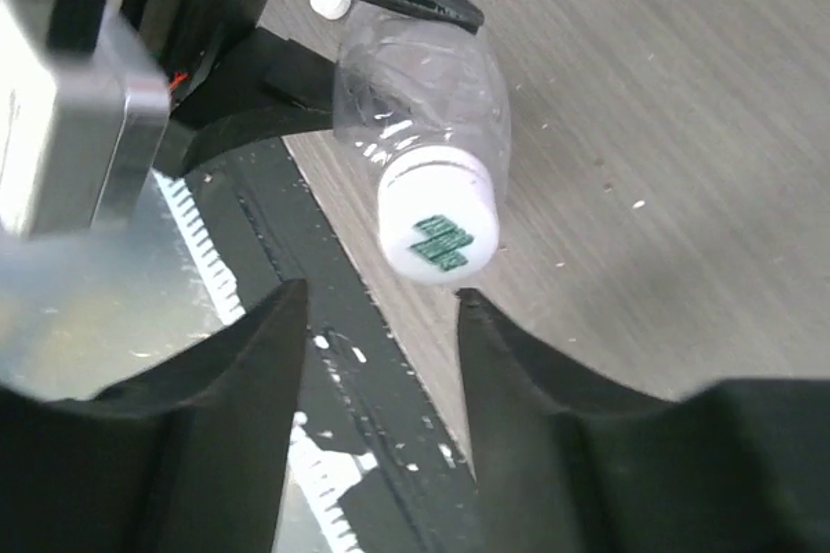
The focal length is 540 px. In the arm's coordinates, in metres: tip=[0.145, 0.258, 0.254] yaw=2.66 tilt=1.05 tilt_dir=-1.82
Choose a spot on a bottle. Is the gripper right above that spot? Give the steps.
Bottle: pixel (420, 96)
Where the gripper would land: (517, 300)
Error right in the image ≈ 0.010 m, after correcting for the viewing angle (in raw pixels, the point is left of the landing spot)
Error up in the image ≈ 0.059 m
Image right, in the arm's axes = (cos(yaw), sin(yaw)) = (cos(2.66), sin(2.66)) = (-0.886, 0.463)
Image up, in the arm's axes = (-sin(yaw), cos(yaw)) = (-0.463, -0.886)
Move = error right × image right + error up × image up = 0.010 × (-0.886, 0.463) + 0.059 × (-0.463, -0.886) = (-0.036, -0.048) m
New position = tip + move = (0.145, 0.258) + (-0.036, -0.048) = (0.109, 0.210) m
Distance to move = √((-0.036)² + (-0.048)²) = 0.060 m
Lined up (within 0.02 m)? 0.060 ≥ 0.02, so no
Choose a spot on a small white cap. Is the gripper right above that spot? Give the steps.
Small white cap: pixel (330, 3)
Where the gripper would land: (517, 300)
Error right in the image ≈ -0.137 m
Error up in the image ≈ 0.234 m
Image right, in the arm's axes = (cos(yaw), sin(yaw)) = (cos(2.66), sin(2.66)) = (-0.886, 0.463)
Image up, in the arm's axes = (-sin(yaw), cos(yaw)) = (-0.463, -0.886)
Move = error right × image right + error up × image up = -0.137 × (-0.886, 0.463) + 0.234 × (-0.463, -0.886) = (0.013, -0.271) m
New position = tip + move = (0.145, 0.258) + (0.013, -0.271) = (0.158, -0.013) m
Distance to move = √(0.013² + (-0.271)²) = 0.271 m
Lined up (within 0.02 m)? 0.271 ≥ 0.02, so no
